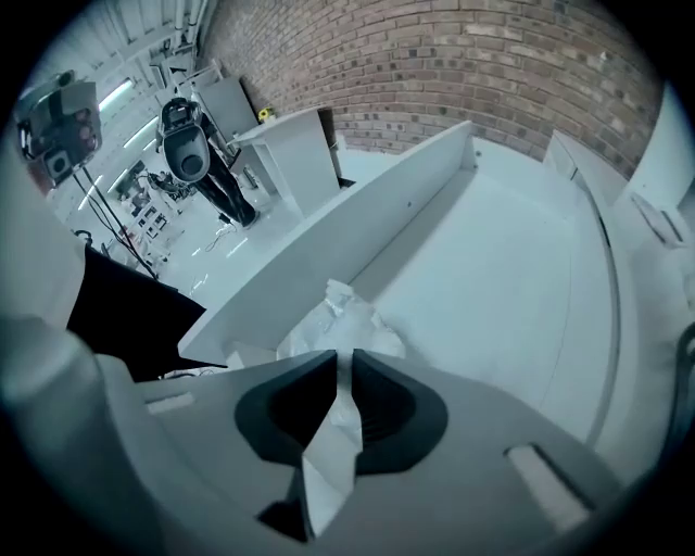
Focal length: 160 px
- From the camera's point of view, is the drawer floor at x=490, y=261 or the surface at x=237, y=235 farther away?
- the surface at x=237, y=235
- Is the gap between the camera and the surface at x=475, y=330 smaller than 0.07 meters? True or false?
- false
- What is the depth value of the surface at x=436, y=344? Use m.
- roughly 0.166 meters
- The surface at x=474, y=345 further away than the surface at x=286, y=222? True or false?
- false
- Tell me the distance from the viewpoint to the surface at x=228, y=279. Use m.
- roughly 1.256 meters
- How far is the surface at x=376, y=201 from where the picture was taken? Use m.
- roughly 0.173 meters
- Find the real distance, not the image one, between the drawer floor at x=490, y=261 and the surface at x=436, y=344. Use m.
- roughly 0.150 meters
